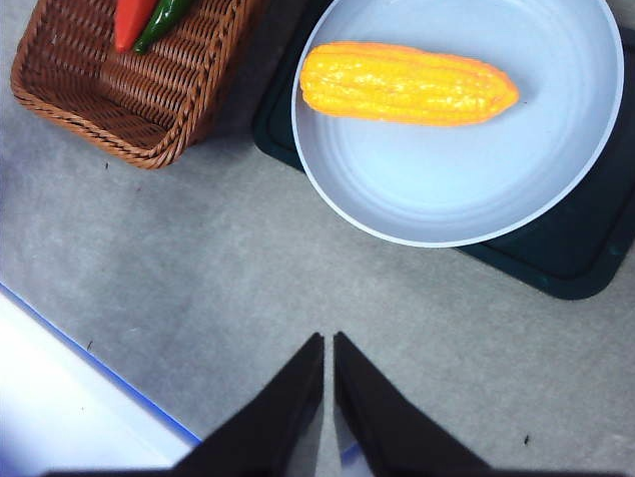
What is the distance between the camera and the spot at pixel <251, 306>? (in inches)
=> It's roughly 13.4 in from the lens.
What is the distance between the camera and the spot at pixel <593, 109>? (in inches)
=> It's roughly 10.2 in from the lens.
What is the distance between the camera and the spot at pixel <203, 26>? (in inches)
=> It's roughly 14.6 in from the lens.
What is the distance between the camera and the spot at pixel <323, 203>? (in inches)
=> It's roughly 13.0 in from the lens.
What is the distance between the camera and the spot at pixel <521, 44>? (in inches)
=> It's roughly 11.4 in from the lens.
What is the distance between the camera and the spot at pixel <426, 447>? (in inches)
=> It's roughly 2.7 in from the lens.
